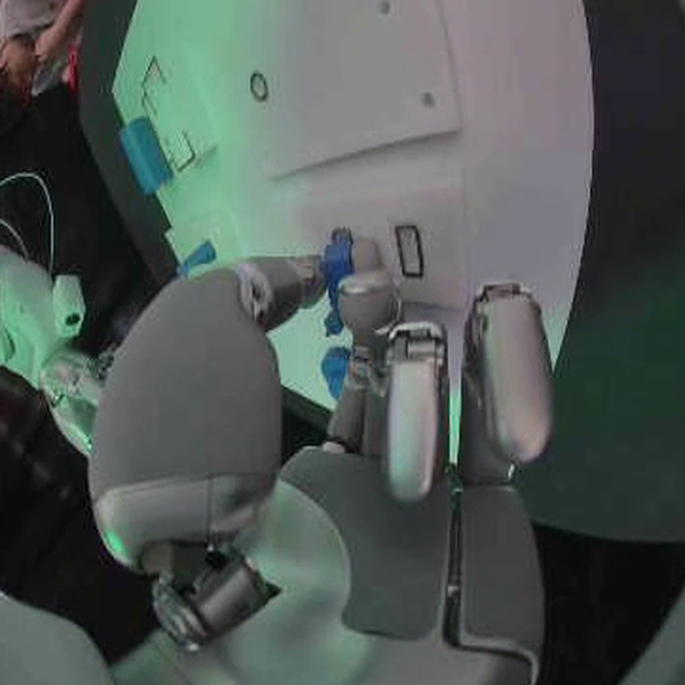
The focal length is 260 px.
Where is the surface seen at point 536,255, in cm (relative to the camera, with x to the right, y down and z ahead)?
(8.6, -2.7, 9.1)

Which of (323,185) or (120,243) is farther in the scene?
(120,243)

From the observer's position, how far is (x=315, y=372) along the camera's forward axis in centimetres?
27.5

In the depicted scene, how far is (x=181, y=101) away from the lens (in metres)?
0.114

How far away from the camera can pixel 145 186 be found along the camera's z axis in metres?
0.180

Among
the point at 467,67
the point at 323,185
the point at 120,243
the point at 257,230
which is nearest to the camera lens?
the point at 467,67

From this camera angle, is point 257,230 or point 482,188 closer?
point 482,188

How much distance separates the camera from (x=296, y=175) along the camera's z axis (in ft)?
0.420

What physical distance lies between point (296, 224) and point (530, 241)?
12.7cm

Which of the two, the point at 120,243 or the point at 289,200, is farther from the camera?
the point at 120,243

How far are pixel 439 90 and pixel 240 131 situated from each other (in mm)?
115

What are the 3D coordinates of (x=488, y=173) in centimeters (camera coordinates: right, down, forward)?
(6.0, -5.1, 8.3)

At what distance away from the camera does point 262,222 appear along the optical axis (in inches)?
6.51

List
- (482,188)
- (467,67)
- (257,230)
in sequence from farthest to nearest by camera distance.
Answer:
(257,230), (482,188), (467,67)

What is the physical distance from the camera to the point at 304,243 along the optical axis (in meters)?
0.153

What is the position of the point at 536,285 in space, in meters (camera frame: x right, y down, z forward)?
(0.091, -0.018, 0.099)

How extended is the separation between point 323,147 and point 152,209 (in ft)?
1.078

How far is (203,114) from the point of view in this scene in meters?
0.126

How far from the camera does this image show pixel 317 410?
35.6cm

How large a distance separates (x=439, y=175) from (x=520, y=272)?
0.051 m

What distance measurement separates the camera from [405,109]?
3.08 inches

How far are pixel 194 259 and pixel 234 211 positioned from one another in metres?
0.057

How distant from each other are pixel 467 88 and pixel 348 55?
47mm
